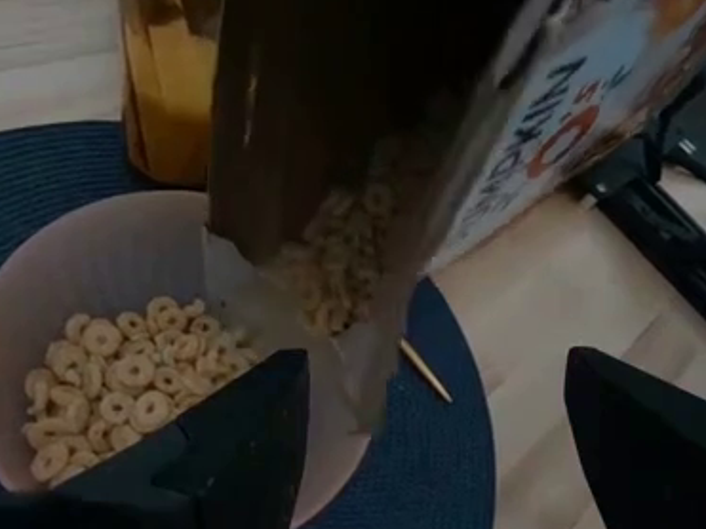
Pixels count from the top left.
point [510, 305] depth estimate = 45.2 cm
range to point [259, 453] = 7.5 cm
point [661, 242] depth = 53.4 cm
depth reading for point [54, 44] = 43.1 cm
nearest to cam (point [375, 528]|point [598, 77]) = Point [598, 77]
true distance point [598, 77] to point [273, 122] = 10.9 cm
